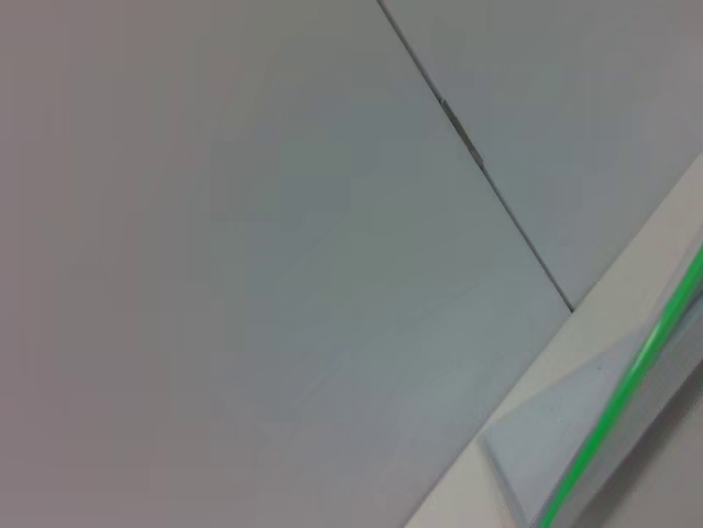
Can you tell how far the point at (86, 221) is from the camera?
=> Looks like 12 in.
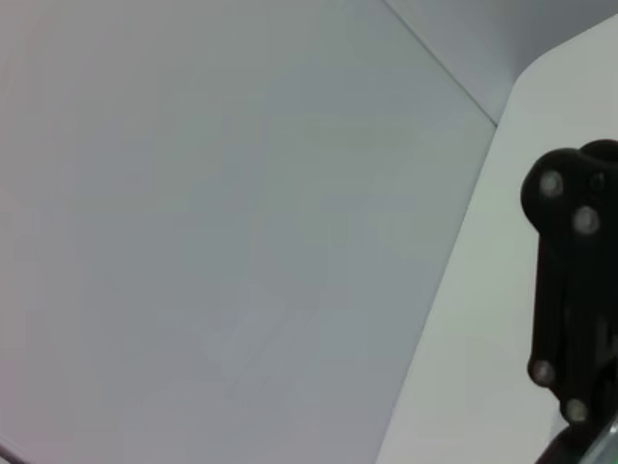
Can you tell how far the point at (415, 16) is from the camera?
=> Looks like 26 in.
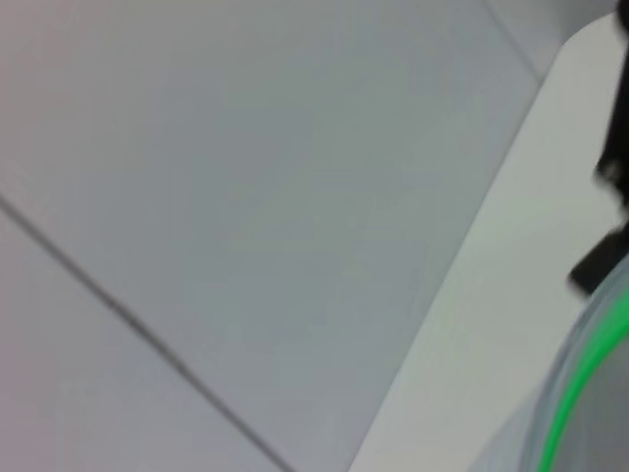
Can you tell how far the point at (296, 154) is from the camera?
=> Looks like 20 in.
